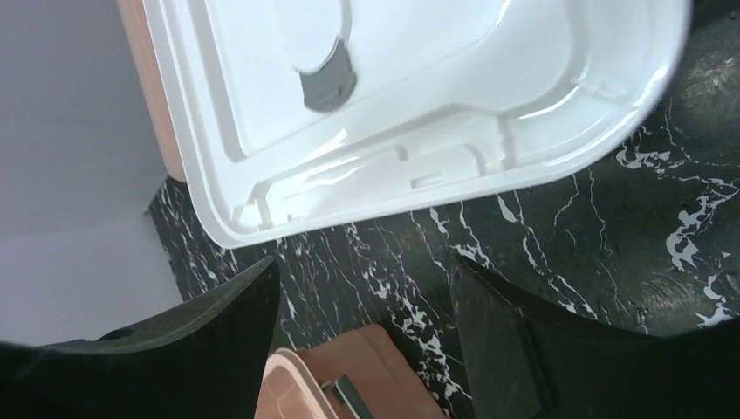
Checking the spot at (303, 102) against the spot at (14, 307), the one with less depth is the spot at (303, 102).
distance from the spot at (257, 226) to the spot at (14, 307) is roughly 84.0 cm
Of the spot at (257, 226) and the spot at (476, 91), the shallower in depth is the spot at (476, 91).
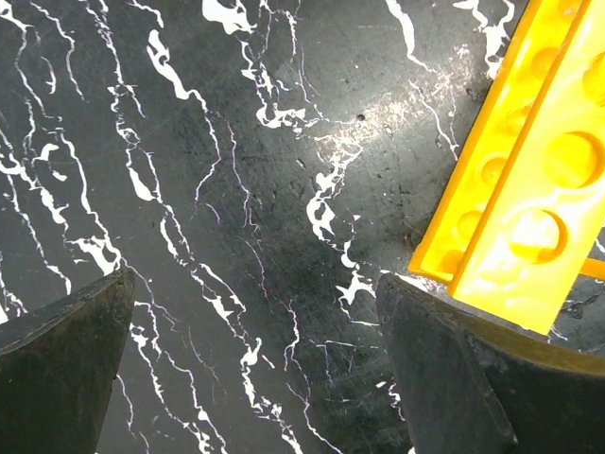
distance from the spot at (213, 34) to the spot at (382, 32) is roughly 10.8 cm
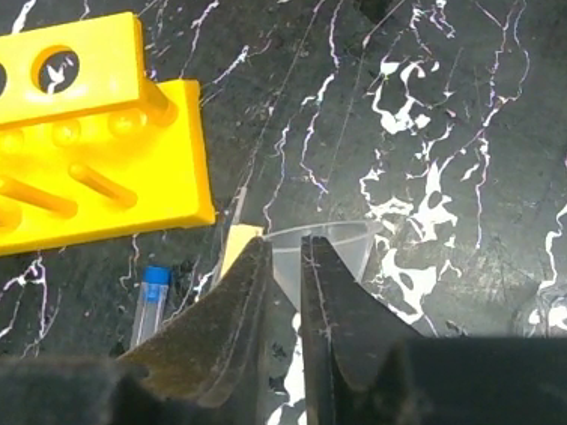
distance from the spot at (469, 233) to the spot at (56, 253) is roughly 21.4 cm
